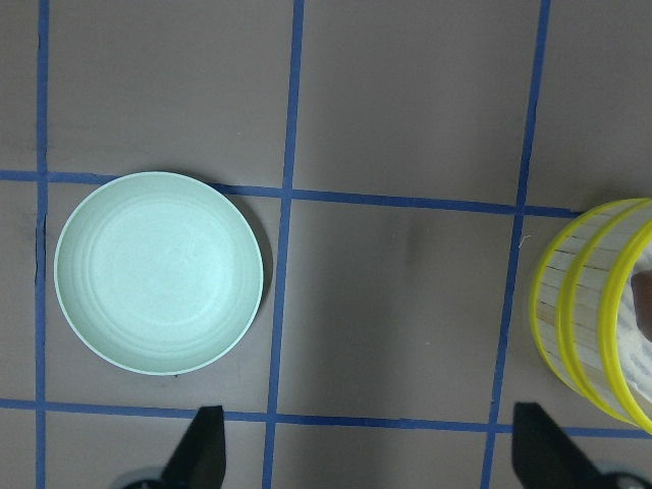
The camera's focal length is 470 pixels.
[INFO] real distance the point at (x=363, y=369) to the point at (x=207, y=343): 16.6 centimetres
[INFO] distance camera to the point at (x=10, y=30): 45.2 centimetres
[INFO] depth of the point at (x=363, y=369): 50.6 centimetres
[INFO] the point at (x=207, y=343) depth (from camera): 48.4 centimetres
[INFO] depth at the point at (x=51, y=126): 46.4 centimetres
